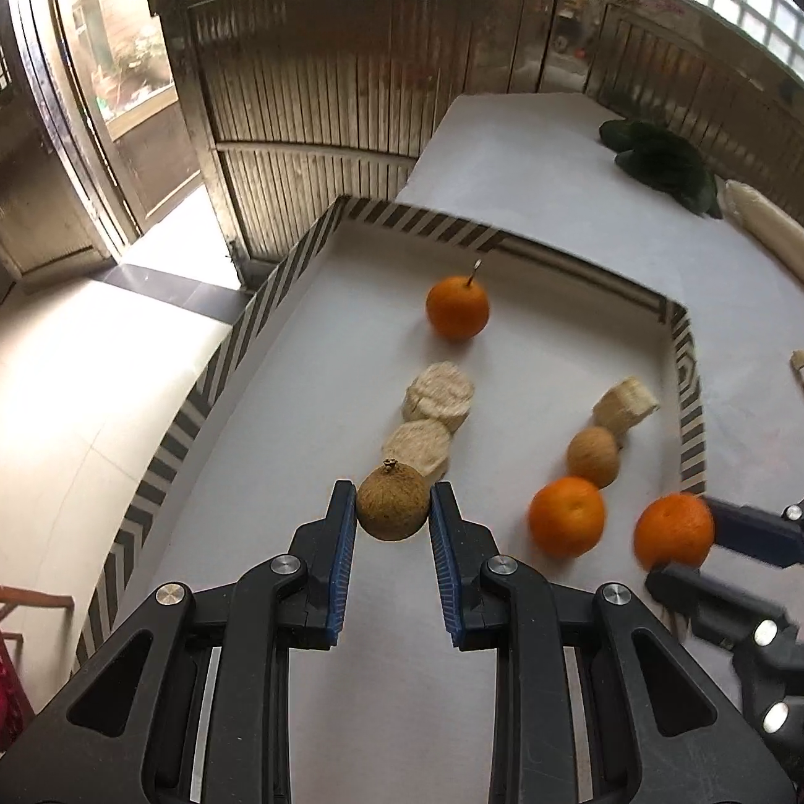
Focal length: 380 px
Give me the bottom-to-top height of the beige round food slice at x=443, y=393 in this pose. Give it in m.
0.017
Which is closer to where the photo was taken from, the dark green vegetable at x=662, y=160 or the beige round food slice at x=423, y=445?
beige round food slice
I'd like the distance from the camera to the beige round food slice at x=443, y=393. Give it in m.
0.163
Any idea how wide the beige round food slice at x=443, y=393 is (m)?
0.027
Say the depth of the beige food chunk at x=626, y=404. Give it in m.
0.150
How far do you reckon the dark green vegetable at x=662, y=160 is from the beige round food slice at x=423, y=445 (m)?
0.454
